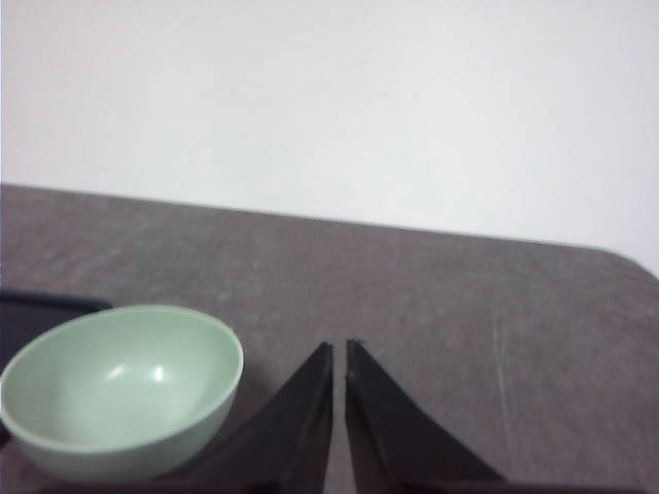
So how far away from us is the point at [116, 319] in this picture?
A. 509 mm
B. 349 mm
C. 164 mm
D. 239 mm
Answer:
B
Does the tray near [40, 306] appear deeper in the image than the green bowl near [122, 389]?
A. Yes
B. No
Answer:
A
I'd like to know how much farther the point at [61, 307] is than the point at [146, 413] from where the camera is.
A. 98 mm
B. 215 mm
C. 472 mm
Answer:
A
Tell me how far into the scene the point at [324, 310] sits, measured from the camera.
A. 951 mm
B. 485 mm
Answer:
B
